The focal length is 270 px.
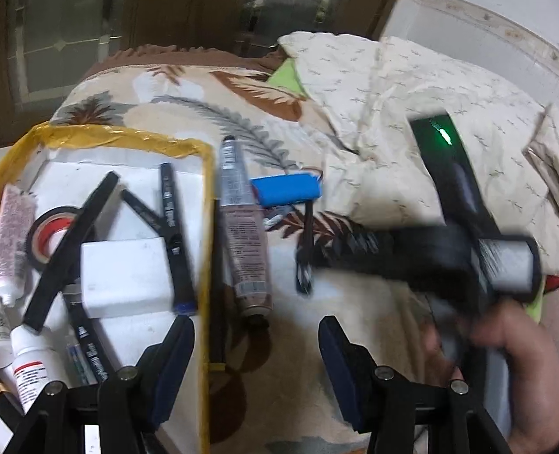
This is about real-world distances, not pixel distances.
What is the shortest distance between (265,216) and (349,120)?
10.49 inches

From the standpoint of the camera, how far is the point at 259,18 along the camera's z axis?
0.78 metres

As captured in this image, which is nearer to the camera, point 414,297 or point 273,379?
point 273,379

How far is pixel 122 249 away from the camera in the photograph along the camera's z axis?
0.15 metres

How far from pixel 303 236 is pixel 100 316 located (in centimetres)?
18.5

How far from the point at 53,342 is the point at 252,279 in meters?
0.14

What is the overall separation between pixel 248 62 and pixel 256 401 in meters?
0.63

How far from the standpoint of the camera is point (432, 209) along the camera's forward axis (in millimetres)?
286

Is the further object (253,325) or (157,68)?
(157,68)

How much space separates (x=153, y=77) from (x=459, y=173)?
456mm

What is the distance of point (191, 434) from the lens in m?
0.12

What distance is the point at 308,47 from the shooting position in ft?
1.59

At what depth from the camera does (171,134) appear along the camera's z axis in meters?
0.28

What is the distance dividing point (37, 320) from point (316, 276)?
212 millimetres

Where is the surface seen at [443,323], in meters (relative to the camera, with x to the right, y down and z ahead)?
(0.091, 0.050, 0.121)

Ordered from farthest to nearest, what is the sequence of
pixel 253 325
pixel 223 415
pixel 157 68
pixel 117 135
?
1. pixel 157 68
2. pixel 117 135
3. pixel 253 325
4. pixel 223 415

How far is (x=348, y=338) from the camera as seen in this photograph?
0.20 metres

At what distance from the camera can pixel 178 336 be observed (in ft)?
0.30

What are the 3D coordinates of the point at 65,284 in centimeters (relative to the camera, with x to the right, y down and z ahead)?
(-13.5, 3.4, 12.9)

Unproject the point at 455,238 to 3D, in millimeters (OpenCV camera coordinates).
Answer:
(83, 4, 107)

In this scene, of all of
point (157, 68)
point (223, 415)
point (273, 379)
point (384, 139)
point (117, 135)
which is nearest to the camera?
point (223, 415)

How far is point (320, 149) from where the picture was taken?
0.36 meters

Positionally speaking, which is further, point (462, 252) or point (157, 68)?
point (157, 68)
